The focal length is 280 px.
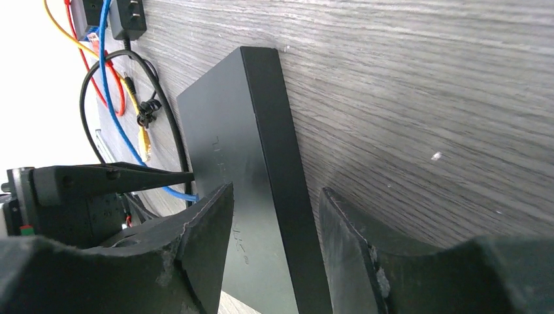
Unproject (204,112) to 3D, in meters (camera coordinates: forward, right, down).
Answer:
(0.186, -0.049, -0.030)

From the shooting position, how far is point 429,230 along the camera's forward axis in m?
0.11

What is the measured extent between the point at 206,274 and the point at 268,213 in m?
0.06

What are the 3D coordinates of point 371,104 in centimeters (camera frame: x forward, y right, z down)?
(12.2, 4.0, -2.3)

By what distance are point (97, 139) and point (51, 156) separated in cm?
11.1

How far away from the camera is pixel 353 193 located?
0.456 feet

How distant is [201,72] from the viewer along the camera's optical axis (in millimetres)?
236

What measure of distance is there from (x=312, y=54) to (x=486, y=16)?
0.07 metres

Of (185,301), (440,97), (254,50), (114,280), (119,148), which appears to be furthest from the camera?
(119,148)

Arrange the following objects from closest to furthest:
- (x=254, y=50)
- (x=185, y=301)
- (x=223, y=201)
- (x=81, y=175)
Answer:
1. (x=185, y=301)
2. (x=223, y=201)
3. (x=254, y=50)
4. (x=81, y=175)

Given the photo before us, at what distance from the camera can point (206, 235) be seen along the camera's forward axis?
9.5 centimetres

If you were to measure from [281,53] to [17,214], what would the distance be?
17.6 centimetres

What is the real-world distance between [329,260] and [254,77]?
0.10m

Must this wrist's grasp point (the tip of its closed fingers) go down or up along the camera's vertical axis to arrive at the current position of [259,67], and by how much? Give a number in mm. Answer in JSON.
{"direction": "up", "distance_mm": 65}

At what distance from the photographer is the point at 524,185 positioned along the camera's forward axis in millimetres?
87

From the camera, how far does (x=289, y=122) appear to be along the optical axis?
0.522 ft

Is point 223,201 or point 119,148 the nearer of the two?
point 223,201

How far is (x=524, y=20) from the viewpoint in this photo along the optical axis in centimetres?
8.1

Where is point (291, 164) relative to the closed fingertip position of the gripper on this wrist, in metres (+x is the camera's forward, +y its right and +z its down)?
(0.007, 0.010, -0.013)

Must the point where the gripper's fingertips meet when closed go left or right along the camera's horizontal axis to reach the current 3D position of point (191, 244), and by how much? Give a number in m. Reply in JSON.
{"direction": "left", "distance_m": 0.022}

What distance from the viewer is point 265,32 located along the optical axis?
166mm

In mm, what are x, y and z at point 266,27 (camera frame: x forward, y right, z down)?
(164, -7, -76)

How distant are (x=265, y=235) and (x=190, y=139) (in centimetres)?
9.9

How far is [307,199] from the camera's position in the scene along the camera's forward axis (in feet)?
0.53

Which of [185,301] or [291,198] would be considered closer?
[185,301]

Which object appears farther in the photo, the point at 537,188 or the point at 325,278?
the point at 325,278

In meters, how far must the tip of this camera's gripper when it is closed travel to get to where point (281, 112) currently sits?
0.04
